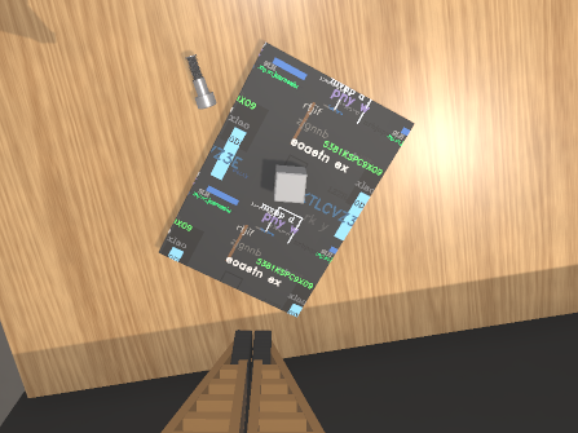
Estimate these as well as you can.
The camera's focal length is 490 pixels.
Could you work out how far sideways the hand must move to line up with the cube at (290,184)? The sideways correction needed to align the end effector with the cube at (290,184) is 0.8 in right.
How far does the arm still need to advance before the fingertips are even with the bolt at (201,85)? Counting only the direction the gripper points, the bolt at (201,85) is ahead of the jaw tips by 12.6 in.
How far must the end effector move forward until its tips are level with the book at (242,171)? The gripper's remaining advance to be level with the book at (242,171) is 12.8 in.
